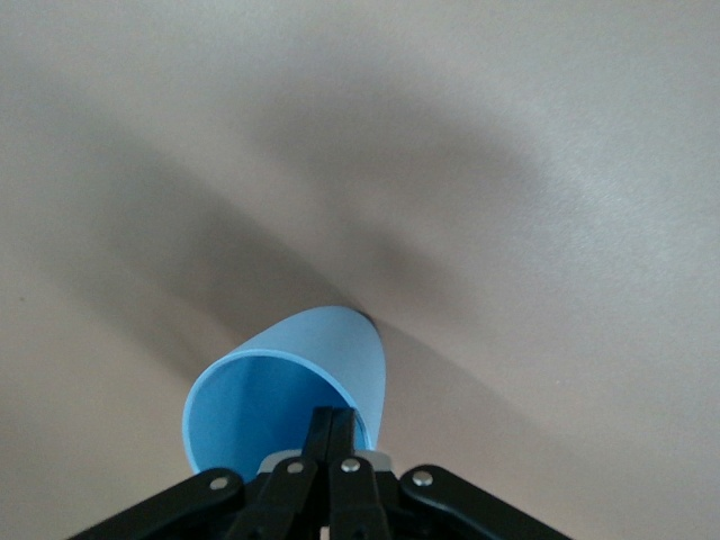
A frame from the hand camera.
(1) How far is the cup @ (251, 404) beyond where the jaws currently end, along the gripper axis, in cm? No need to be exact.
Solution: About 5 cm, forward only.
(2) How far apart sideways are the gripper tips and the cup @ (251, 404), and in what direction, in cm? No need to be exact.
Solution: Close to 4 cm left.
